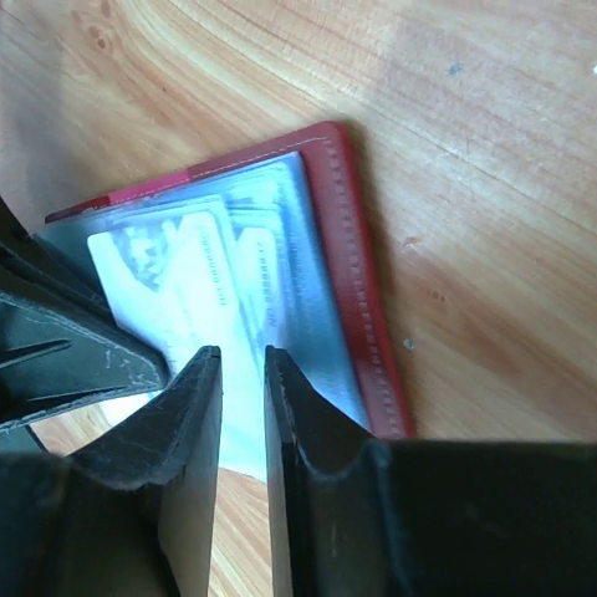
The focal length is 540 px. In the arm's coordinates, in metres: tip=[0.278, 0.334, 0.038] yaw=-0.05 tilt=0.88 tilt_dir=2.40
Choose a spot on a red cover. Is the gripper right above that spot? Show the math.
Red cover: at (319, 142)
Spot straight below the gripper: (248, 346)
Error right in the picture ≈ 0.018 m
Error up in the picture ≈ 0.058 m
Picture right, in the arm's axes = (cos(yaw), sin(yaw)) = (cos(-0.05), sin(-0.05)) = (0.999, -0.050)
Picture up, in the arm's axes = (-sin(yaw), cos(yaw)) = (0.050, 0.999)
Move = error right · picture right + error up · picture up = 0.018 · (0.999, -0.050) + 0.058 · (0.050, 0.999) = (0.021, 0.057) m
Target = tip + move = (0.278, 0.334) + (0.021, 0.057) = (0.299, 0.391) m
Length of the move = √(0.021² + 0.057²) = 0.061 m
Lined up (within 0.02 m)? 0.061 ≥ 0.02, so no
